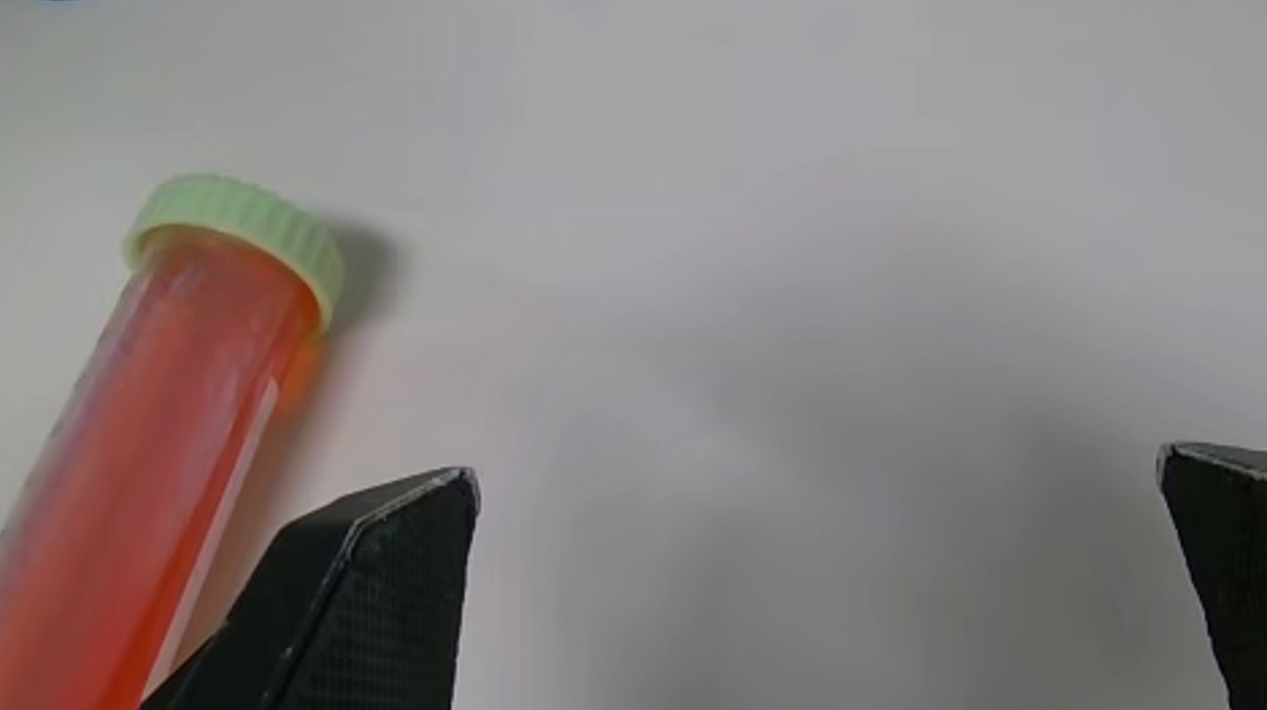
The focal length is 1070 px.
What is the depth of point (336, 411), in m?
0.182
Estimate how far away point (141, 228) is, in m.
0.173
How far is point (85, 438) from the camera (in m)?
0.159
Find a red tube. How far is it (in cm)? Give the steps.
Pixel: (114, 514)
Endpoints: (10, 518), (194, 602)
Size in the image = √((194 − 10)² + (602 − 518)²) = 202 px
Actual size ≈ 2.9 cm
Distance from the camera = focal length × actual size ÷ size in the image = 1070 × 2.9 ÷ 202 = 15.4 cm
